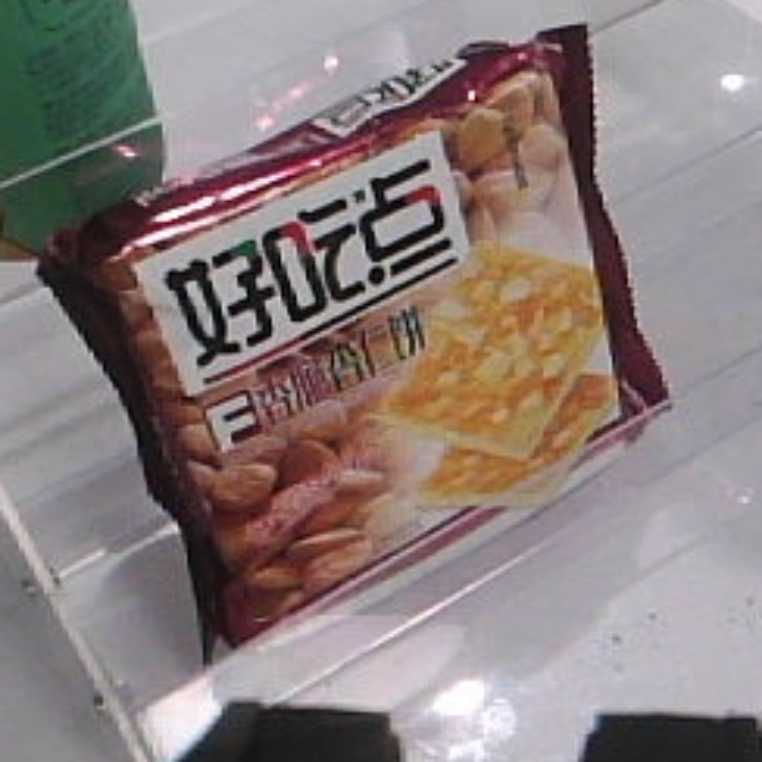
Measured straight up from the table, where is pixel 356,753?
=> It's 25.3 cm up.
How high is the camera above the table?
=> The camera is at 34.8 cm.
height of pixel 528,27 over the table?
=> It's 12.1 cm up.
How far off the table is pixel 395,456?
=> It's 5.1 cm up.
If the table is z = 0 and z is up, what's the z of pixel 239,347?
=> It's 9.8 cm up.
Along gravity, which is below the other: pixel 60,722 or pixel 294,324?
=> It's pixel 60,722.
